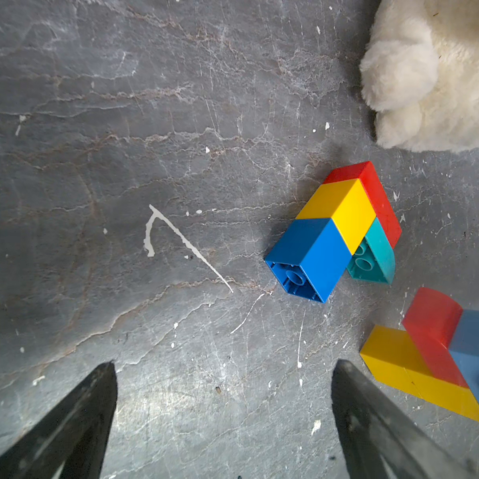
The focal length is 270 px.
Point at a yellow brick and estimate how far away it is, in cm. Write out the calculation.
Location: (340, 202)
Edges: (316, 191), (370, 225)
Size in the image = sqrt((370 - 316)^2 + (225 - 191)^2) = 64 px
True size: about 4.3 cm
Depth = focal length * true size / size in the image = 270 * 4.3 / 64 = 18.1 cm
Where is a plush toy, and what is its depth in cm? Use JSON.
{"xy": [470, 68], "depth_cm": 19.9}
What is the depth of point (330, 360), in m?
0.213
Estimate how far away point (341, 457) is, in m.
0.219
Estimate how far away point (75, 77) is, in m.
0.124
